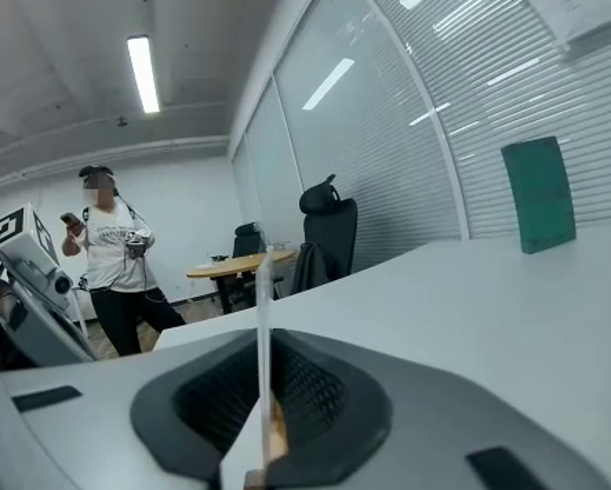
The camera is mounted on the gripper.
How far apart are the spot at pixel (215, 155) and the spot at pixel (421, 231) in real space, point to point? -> 387.8 cm
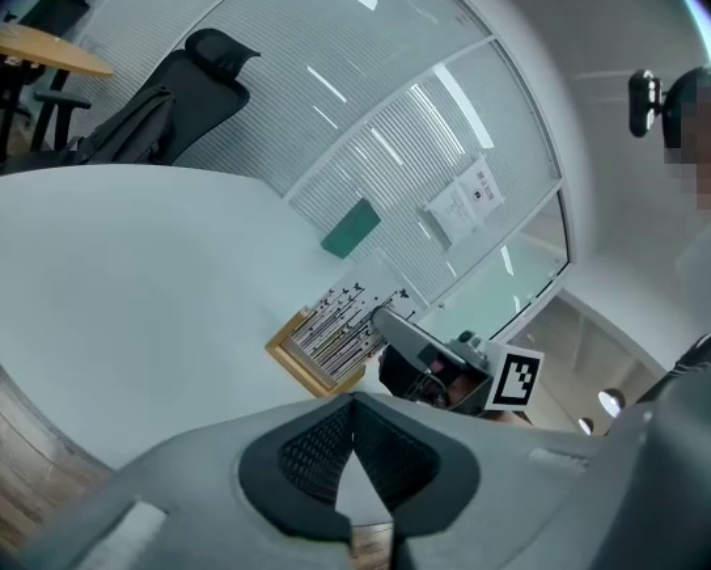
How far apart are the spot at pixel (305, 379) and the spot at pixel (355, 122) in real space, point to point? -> 105.8 cm
